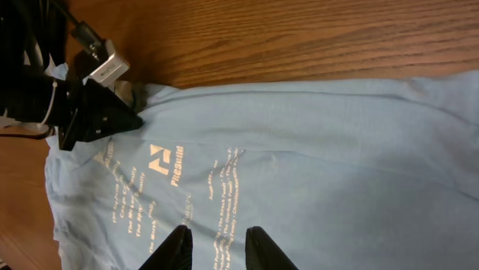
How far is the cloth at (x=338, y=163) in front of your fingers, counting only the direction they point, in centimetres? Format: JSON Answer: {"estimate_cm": 15.1}
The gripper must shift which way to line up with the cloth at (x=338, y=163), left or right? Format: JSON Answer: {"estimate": "right"}
